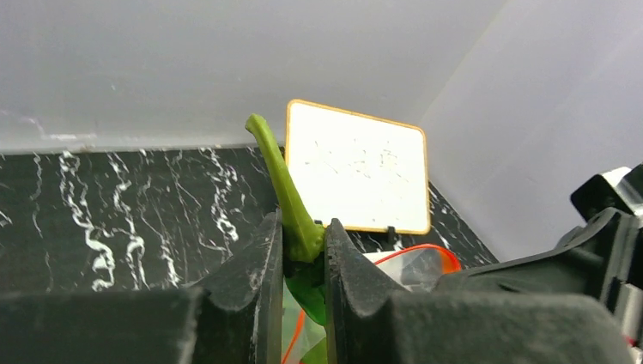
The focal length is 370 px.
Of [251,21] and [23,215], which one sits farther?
[251,21]

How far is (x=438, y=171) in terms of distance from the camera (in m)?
0.943

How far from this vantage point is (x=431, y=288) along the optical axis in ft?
0.761

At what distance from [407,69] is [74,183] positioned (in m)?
0.664

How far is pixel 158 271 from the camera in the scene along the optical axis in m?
0.457

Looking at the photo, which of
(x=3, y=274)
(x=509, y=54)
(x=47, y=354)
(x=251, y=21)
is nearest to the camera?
(x=47, y=354)

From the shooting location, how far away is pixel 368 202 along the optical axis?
0.645 m

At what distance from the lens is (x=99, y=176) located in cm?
51.9

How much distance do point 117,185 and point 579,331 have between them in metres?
0.583

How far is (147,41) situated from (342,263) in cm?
52.2

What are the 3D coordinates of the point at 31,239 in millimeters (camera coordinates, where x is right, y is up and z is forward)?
(-339, -67, 418)

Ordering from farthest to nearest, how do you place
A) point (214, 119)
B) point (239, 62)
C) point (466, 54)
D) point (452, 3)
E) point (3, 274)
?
point (466, 54), point (452, 3), point (214, 119), point (239, 62), point (3, 274)

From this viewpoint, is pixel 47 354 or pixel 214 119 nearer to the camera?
pixel 47 354

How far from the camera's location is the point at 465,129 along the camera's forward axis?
87.7 cm

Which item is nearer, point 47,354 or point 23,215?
point 47,354

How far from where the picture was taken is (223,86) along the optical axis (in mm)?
617

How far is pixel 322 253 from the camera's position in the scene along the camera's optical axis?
0.120 m

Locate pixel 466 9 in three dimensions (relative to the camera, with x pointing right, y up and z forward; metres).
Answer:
(0.296, 0.352, 0.761)

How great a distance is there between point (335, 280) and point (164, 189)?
523 millimetres

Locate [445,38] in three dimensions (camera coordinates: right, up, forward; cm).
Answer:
(26.4, 30.7, 79.7)

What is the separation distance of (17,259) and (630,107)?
36.14 inches

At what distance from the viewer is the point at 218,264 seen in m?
0.499

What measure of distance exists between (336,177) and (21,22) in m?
0.463
